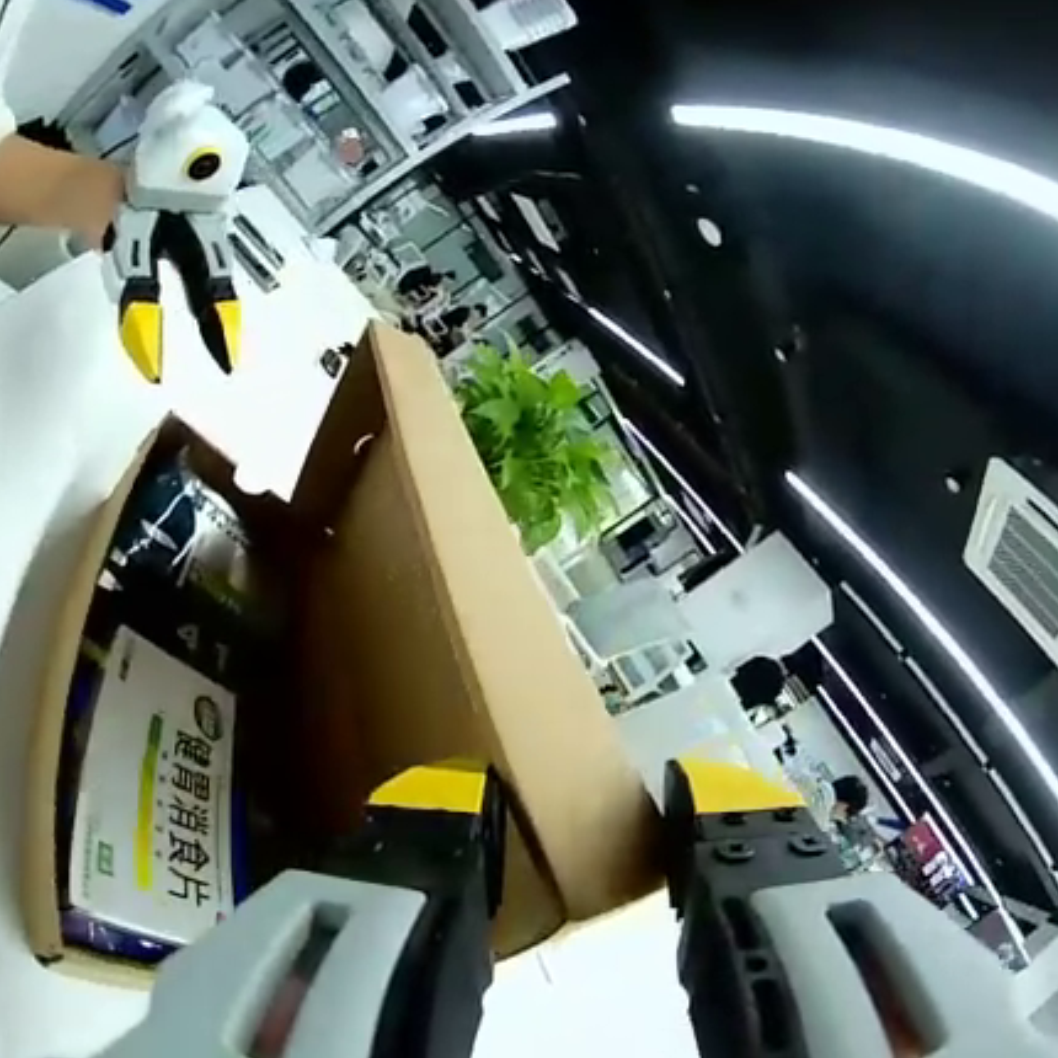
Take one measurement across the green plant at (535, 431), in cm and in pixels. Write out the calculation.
Actual span ≈ 33.3 cm
Endpoints: (498, 353), (584, 535)
Span in pixels = √((584 - 498)² + (535 - 353)²) = 201 px
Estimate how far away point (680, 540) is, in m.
5.310
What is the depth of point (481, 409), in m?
0.718
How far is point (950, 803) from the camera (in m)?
3.857
